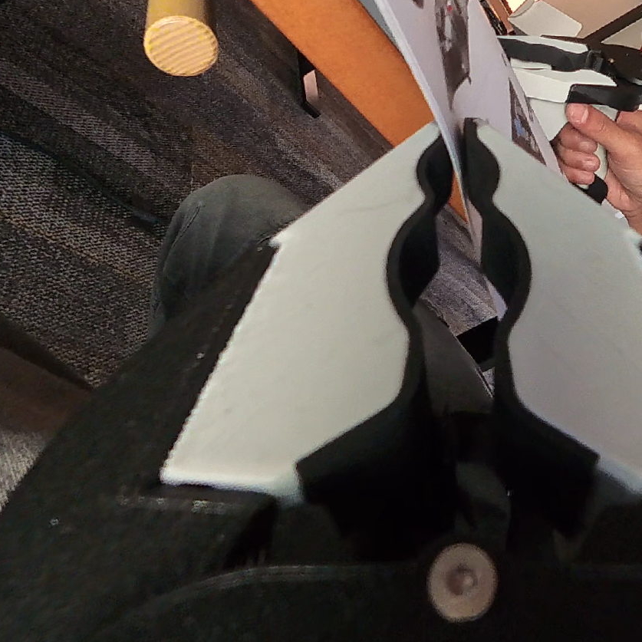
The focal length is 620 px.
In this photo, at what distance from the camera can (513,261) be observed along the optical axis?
0.313 feet

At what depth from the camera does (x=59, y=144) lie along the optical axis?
1.13 m

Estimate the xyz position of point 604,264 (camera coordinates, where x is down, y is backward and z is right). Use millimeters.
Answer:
(-8, -84, 41)

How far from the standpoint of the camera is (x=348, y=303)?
0.09 m

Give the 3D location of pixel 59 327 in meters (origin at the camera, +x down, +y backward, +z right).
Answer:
(-0.009, -1.004, -0.349)

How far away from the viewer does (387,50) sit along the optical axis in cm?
23.2

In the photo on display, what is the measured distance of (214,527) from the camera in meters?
0.07

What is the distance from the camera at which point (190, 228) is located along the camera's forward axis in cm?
69.4

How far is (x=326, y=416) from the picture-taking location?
0.07 m

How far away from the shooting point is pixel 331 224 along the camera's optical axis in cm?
10.0

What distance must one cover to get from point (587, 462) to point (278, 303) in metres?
0.04

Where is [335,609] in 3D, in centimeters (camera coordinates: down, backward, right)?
(2.2, -5.7, 0.2)

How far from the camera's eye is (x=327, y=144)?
2.07 meters
